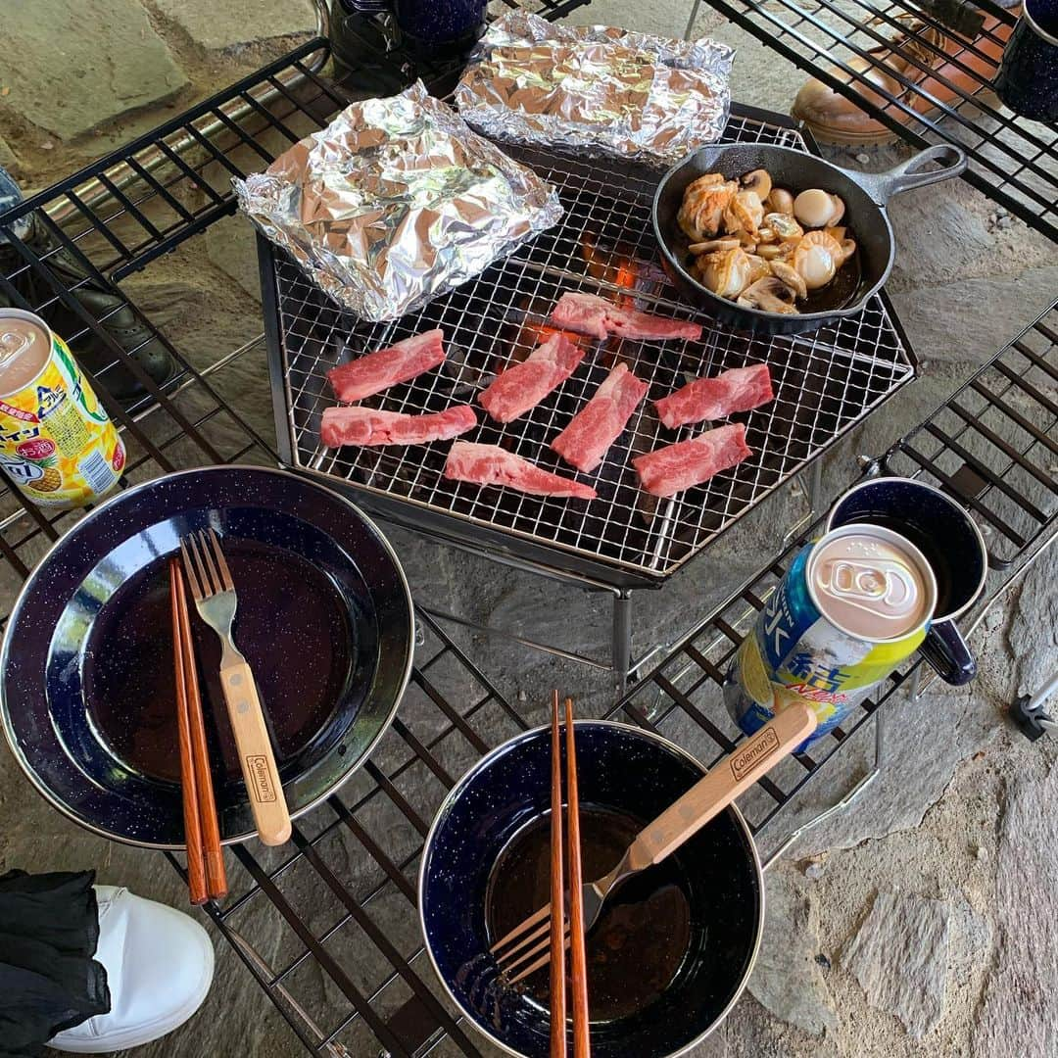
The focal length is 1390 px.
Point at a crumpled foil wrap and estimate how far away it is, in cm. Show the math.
Pixel: (397, 202)
Endpoints: (241, 206), (555, 199)
Apparent size = sqrt((555 - 241)^2 + (206 - 199)^2) = 314 px
Actual size ≈ 20.7 cm
Depth = focal length * actual size / apparent size = 1390 * 20.7 / 314 = 91.6 cm
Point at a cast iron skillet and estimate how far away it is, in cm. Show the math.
Pixel: (797, 179)
Endpoints: (658, 245), (965, 167)
Apparent size = sqrt((965 - 658)^2 + (245 - 167)^2) = 317 px
Actual size ≈ 20.7 cm
Depth = focal length * actual size / apparent size = 1390 * 20.7 / 317 = 90.8 cm
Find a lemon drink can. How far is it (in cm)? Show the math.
Pixel: (834, 627)
Endpoints: (737, 723), (914, 547)
Apparent size = sqrt((914 - 737)^2 + (723 - 547)^2) = 250 px
Actual size ≈ 12.0 cm
Depth = focal length * actual size / apparent size = 1390 * 12.0 / 250 = 66.7 cm
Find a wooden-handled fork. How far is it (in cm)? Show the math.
Pixel: (664, 835)
Endpoints: (503, 968), (810, 711)
Apparent size = sqrt((810 - 503)^2 + (968 - 711)^2) = 400 px
Actual size ≈ 19.3 cm
Depth = focal length * actual size / apparent size = 1390 * 19.3 / 400 = 67.1 cm
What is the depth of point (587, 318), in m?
0.905
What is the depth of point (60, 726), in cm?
75.1
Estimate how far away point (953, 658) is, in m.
0.718
